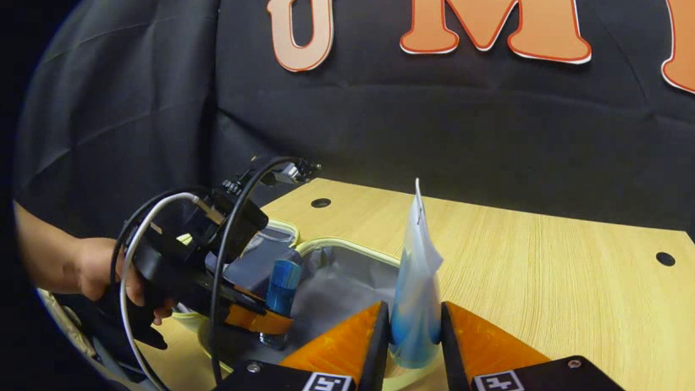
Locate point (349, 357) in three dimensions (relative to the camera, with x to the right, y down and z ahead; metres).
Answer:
(-0.003, 0.074, 0.092)

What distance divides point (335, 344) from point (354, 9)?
601mm

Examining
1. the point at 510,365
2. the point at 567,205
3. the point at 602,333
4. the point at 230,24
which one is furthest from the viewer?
the point at 230,24

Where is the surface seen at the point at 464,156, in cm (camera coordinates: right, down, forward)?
(23.0, -8.9, 50.0)

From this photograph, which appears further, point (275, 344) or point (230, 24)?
point (230, 24)

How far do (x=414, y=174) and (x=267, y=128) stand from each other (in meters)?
0.466

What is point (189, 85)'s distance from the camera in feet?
2.303

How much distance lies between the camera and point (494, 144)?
1.464 ft

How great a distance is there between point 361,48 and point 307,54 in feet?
0.483

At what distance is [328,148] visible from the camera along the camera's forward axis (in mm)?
681

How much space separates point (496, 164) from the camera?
470 millimetres

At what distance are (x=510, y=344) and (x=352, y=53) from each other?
58.2cm

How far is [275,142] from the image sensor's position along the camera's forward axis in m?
0.786

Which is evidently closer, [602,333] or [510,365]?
[510,365]

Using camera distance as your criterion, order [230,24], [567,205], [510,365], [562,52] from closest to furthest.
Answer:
1. [510,365]
2. [562,52]
3. [567,205]
4. [230,24]

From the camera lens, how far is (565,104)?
320 mm

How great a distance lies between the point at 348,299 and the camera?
1.243ft

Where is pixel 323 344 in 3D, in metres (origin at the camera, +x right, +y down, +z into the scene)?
(-0.014, 0.074, 0.104)

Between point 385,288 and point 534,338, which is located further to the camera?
point 385,288

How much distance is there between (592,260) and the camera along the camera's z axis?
0.329 m

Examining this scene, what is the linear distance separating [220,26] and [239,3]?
4.76 inches

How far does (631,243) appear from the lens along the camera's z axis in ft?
1.035

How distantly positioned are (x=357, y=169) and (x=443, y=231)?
27.9 centimetres
